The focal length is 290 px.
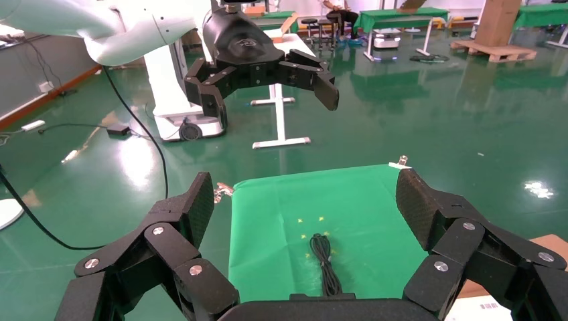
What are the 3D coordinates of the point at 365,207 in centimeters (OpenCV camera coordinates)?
(23.1, 12.8, 85.1)

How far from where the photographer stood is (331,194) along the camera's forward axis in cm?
90.2

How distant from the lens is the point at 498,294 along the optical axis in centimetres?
9.6

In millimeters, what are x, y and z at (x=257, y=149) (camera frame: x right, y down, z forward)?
(-124, -63, 1277)

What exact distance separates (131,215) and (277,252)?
54.8cm

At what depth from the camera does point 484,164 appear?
43.41 inches

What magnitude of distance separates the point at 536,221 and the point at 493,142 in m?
0.497

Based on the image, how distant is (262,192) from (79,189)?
739 mm

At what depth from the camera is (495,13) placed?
8.029ft

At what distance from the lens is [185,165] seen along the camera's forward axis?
1194 mm

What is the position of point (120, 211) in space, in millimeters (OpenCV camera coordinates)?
(-559, 163, 984)

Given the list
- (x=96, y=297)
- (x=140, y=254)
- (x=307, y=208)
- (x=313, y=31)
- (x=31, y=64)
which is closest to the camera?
(x=96, y=297)

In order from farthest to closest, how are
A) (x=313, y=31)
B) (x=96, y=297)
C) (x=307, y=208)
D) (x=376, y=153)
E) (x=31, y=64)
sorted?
1. (x=313, y=31)
2. (x=31, y=64)
3. (x=376, y=153)
4. (x=307, y=208)
5. (x=96, y=297)

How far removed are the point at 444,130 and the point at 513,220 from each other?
23.18 inches

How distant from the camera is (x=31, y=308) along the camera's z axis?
66.4cm

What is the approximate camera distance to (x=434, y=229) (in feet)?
0.373

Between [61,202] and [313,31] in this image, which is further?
[313,31]

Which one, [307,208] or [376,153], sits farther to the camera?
[376,153]

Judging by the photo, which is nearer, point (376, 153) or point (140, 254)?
point (140, 254)

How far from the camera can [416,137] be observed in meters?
1.297

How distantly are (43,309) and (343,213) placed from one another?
0.764 metres

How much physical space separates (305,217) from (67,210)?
828 mm

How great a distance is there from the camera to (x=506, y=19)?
2.445 metres
